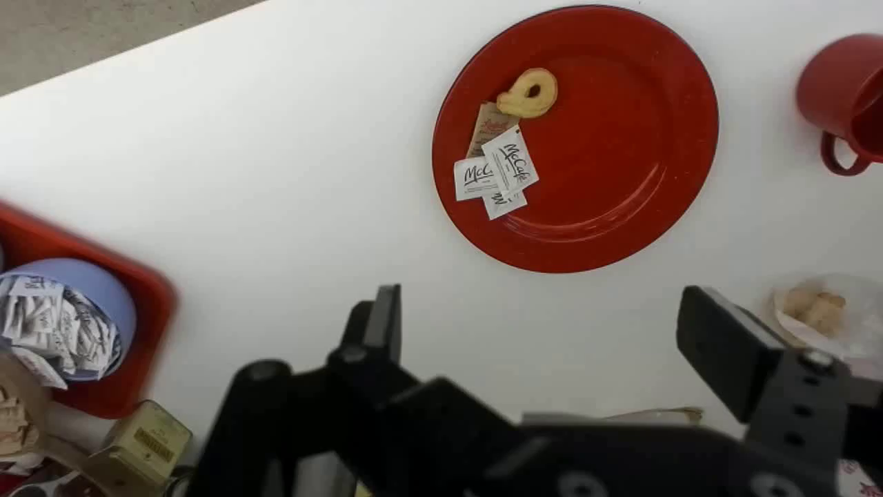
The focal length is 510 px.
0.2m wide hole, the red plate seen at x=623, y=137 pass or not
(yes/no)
no
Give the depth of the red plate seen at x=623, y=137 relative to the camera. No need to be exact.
48cm
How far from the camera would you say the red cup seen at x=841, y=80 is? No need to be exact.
40cm
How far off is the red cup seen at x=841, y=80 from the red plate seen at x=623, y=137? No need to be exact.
17cm
